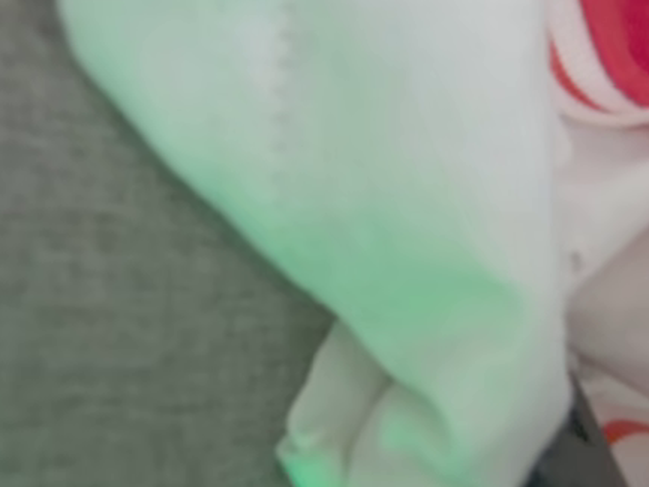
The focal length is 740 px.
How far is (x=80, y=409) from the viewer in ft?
0.244

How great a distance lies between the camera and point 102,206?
0.079 m

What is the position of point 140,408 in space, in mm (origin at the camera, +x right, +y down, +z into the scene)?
(-17, 16, 77)

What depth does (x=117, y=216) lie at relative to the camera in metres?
0.079

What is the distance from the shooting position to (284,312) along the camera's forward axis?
8.5cm

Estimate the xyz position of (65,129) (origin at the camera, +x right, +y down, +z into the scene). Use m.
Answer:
(-0.025, -0.011, 0.078)

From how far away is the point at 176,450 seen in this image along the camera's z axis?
3.06 inches

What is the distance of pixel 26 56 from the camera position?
7.8 cm

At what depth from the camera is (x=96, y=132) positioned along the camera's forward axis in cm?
8.0

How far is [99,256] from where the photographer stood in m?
0.078

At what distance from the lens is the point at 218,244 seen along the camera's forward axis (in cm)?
8.3
